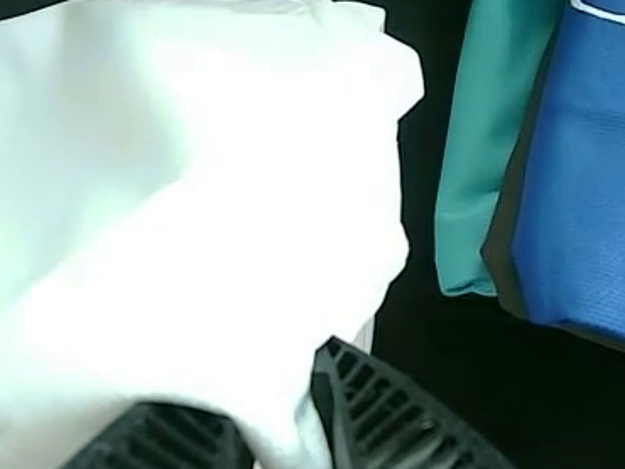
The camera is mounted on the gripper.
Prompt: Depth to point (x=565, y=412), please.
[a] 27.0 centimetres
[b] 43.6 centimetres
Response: a

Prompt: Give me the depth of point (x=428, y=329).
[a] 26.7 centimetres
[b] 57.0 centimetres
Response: a

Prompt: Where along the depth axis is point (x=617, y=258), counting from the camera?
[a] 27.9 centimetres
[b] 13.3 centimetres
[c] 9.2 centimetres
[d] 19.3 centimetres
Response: d

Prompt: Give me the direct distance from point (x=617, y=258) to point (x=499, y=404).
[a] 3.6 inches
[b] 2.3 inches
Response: a

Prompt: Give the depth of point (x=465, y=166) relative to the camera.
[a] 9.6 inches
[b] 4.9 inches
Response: a

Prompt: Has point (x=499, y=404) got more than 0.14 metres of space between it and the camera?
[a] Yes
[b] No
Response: a

